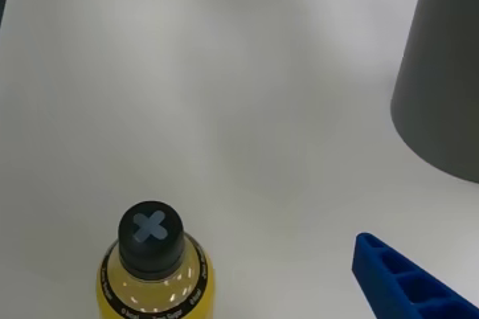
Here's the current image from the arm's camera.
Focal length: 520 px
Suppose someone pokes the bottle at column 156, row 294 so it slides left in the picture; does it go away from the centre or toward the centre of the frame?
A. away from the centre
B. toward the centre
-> A
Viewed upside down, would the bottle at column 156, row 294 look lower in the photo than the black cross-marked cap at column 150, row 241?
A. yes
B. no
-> B
